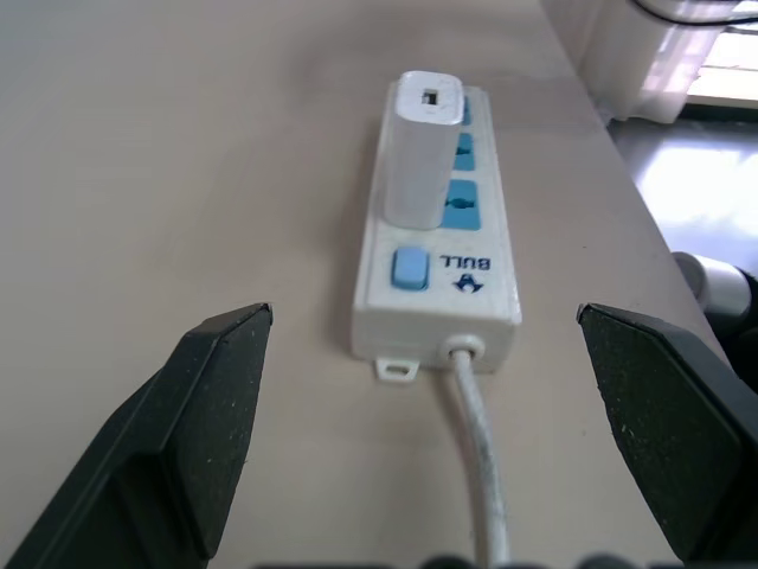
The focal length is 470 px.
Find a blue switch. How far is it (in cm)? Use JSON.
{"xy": [411, 260], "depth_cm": 15.1}
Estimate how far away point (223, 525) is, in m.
0.074
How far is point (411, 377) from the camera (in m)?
0.158
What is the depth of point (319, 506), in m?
0.129
